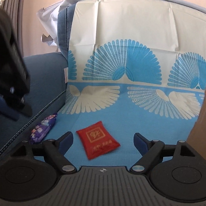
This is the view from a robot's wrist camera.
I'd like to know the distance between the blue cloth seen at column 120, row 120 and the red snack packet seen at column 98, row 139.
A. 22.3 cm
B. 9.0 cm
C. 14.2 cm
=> B
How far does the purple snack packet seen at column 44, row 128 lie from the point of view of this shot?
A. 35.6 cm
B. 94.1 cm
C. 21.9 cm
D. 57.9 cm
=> C
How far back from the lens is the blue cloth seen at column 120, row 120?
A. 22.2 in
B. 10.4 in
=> B
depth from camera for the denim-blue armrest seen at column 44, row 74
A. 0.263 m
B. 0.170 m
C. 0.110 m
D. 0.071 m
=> A
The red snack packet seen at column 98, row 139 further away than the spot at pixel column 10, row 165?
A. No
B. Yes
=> B
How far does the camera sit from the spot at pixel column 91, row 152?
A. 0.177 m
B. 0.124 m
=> A
